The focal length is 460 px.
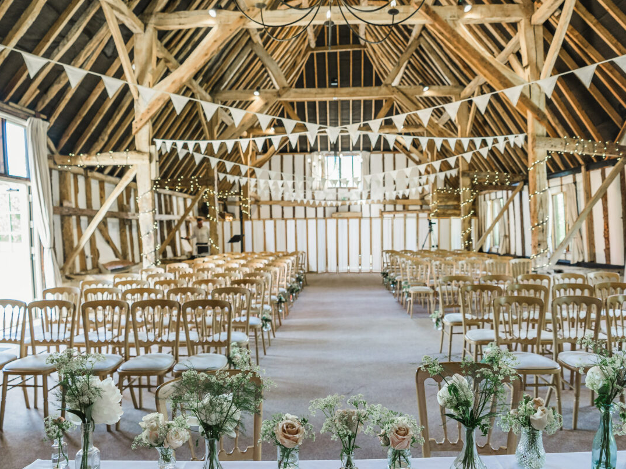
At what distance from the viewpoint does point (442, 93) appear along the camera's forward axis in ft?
41.2

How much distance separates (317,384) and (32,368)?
8.49ft

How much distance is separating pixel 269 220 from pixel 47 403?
54.0 feet

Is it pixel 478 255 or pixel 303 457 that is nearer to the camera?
pixel 303 457

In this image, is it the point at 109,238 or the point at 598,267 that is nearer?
the point at 598,267

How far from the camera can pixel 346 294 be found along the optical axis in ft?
40.8

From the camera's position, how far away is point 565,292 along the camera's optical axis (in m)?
5.30

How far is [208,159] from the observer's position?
16.6 m

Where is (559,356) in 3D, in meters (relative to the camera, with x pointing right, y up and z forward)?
(2.13, -1.05, 3.85)

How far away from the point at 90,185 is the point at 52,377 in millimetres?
7382

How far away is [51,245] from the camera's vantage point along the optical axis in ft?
29.1

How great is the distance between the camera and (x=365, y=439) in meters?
3.42

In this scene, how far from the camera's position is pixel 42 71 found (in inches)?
315

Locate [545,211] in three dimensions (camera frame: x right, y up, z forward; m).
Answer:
(3.97, 0.39, 7.75)

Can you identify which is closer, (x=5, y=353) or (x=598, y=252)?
(x=5, y=353)

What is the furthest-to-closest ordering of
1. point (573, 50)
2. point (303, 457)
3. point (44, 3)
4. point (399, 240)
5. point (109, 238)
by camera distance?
1. point (399, 240)
2. point (109, 238)
3. point (573, 50)
4. point (44, 3)
5. point (303, 457)

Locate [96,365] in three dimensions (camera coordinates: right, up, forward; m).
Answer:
(-1.72, -1.05, 3.76)

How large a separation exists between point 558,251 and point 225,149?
11118 millimetres

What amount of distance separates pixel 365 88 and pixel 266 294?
8.22 meters

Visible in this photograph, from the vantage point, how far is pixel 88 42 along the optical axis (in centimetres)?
848

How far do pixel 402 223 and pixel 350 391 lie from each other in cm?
1609

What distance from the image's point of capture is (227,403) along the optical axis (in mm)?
1602

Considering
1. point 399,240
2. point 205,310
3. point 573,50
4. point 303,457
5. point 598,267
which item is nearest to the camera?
point 303,457
